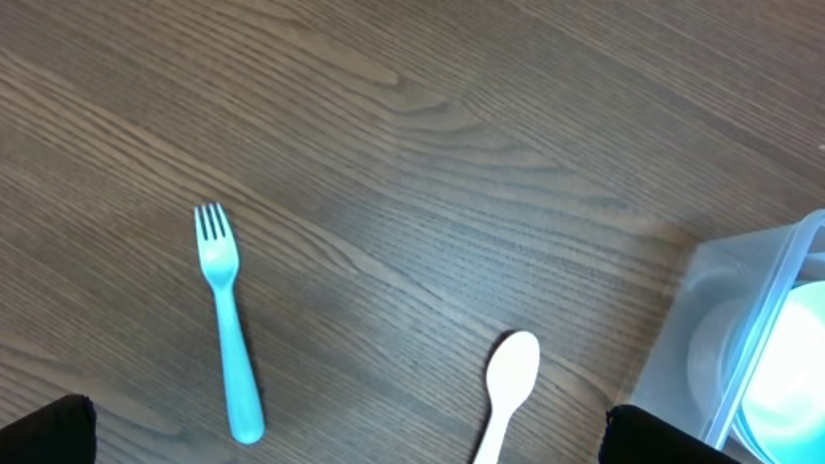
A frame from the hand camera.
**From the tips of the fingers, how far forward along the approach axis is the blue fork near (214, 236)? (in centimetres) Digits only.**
24

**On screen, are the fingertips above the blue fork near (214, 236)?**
no

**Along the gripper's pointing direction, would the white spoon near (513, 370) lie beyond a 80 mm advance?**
yes

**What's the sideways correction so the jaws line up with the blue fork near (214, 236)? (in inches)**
left by 4

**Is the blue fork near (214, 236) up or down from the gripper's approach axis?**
down

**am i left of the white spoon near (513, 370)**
yes

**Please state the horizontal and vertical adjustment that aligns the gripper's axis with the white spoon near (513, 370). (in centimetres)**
right by 11, down by 16

